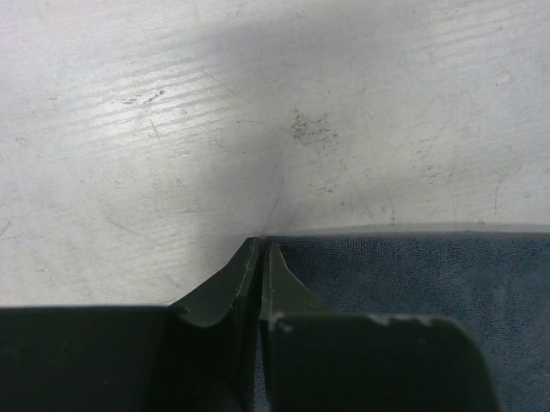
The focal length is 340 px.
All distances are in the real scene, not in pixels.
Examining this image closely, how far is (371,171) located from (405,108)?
0.094 feet

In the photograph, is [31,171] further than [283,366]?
Yes

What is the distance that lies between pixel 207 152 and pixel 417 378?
12.1cm

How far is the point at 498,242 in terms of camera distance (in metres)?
0.160

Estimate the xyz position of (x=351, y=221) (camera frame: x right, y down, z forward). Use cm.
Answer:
(3.5, 0.5, 15.3)

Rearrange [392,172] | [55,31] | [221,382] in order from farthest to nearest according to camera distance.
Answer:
1. [392,172]
2. [55,31]
3. [221,382]

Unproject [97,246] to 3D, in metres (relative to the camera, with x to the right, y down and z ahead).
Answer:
(-0.077, 0.016, 0.147)

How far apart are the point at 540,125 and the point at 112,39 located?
17.8 cm

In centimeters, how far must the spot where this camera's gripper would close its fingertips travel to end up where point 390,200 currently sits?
6.1

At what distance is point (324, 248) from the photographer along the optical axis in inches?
6.13

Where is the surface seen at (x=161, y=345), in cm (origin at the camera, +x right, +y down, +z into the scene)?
(-1.1, 1.3, 3.3)

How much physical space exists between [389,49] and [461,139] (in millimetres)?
50

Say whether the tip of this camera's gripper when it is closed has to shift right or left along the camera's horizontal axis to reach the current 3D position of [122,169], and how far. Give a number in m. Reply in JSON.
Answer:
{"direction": "left", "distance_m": 0.056}

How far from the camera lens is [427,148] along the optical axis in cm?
14.4

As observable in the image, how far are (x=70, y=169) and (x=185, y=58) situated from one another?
64 mm

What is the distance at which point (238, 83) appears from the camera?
130 millimetres

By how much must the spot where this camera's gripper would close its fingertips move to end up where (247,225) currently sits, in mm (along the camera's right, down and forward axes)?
(-7, -10, 0)

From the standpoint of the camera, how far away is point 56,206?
14.0 cm

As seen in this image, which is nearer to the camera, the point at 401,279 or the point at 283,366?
the point at 283,366

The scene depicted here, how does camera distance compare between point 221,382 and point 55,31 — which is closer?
point 221,382

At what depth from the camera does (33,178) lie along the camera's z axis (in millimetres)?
136

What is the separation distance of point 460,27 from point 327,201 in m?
0.085

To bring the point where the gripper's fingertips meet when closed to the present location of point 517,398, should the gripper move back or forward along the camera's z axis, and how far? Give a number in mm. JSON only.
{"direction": "forward", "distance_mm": 33}

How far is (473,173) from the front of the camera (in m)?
0.150

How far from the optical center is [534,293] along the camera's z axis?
168mm

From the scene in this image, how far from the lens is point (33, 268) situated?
0.148m

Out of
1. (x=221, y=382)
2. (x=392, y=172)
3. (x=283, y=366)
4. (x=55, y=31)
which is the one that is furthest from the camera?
(x=392, y=172)
